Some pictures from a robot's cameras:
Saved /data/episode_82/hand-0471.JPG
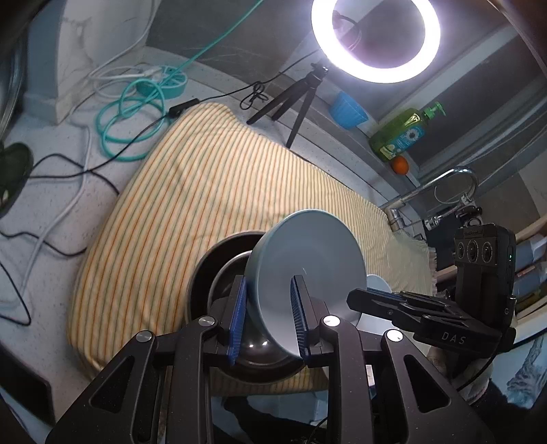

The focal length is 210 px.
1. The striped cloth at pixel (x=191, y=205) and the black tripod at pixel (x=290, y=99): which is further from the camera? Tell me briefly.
Looks like the black tripod.
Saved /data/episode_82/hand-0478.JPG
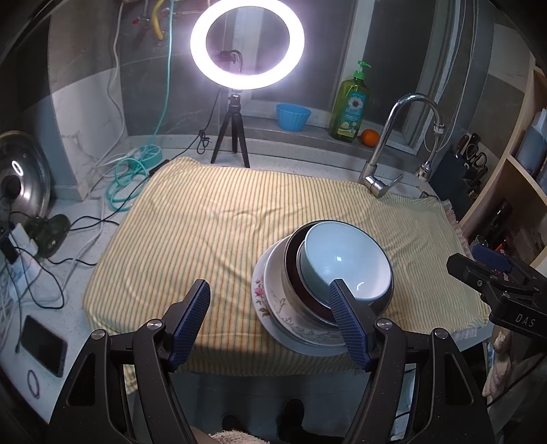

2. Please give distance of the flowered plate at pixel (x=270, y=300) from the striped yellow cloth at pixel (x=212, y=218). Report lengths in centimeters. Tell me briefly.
The distance is about 21 cm.
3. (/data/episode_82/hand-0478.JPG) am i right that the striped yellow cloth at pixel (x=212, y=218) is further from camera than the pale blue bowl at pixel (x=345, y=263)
Yes
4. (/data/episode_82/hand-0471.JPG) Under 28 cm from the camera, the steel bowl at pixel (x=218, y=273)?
Yes
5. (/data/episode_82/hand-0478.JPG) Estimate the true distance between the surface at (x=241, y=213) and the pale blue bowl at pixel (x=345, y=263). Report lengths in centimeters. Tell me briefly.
I get 24 cm.
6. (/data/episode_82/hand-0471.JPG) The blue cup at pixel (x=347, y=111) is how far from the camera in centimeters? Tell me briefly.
Somewhere near 46 cm.
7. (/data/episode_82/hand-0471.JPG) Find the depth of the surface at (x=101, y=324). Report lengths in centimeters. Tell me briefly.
Depth: 14 cm.
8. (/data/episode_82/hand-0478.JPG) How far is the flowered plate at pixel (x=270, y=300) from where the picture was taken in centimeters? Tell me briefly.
24 cm, roughly.
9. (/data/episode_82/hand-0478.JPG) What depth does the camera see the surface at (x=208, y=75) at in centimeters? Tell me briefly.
Looks like 38 cm.
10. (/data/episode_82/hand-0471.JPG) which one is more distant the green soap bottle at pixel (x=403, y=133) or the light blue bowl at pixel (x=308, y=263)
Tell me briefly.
the green soap bottle
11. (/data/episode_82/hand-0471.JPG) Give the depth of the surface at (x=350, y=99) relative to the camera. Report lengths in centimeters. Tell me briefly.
Somewhere near 51 cm.
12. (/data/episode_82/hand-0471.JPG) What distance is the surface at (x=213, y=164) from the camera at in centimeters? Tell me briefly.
Roughly 29 cm.
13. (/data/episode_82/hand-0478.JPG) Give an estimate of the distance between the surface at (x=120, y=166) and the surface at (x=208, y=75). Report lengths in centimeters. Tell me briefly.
Around 40 cm, point to point.
